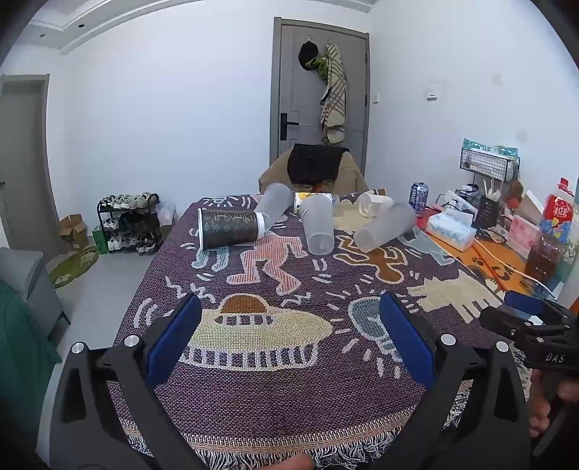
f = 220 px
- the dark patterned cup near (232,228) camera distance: 441 millimeters.
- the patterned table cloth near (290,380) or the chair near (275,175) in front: The patterned table cloth.
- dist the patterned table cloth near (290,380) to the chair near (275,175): 1130 millimeters.
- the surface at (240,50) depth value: 1370 millimeters.
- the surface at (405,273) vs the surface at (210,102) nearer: The surface at (405,273).
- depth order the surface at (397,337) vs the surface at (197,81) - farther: The surface at (197,81).
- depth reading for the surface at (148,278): 311 millimeters.
